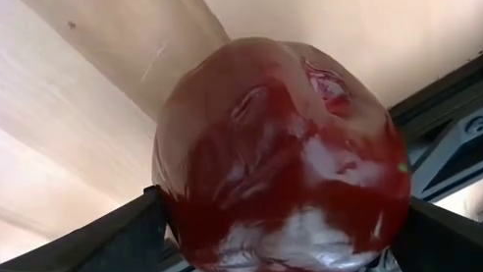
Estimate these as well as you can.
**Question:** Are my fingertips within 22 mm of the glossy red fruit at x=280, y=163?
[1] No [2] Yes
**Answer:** 1

